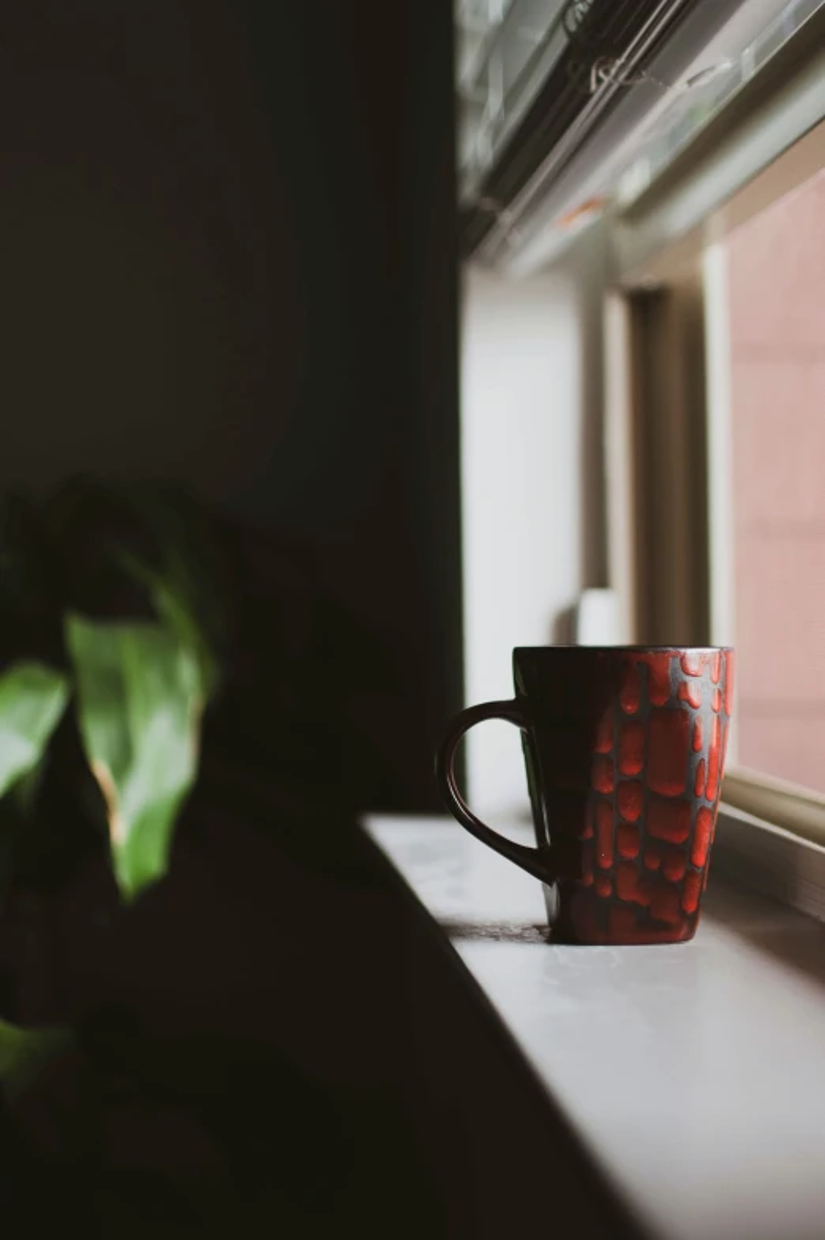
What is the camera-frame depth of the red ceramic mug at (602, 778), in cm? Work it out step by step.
Edge pixels: (584, 646), (584, 945)
True span parallel to the image plane ≈ 11.6 cm
Apparent span = 945 − 646 = 299 px
Focal length ≈ 1180 px
Depth = focal length × true span ÷ apparent span = 1180 × 11.6 ÷ 299 = 45.8 cm
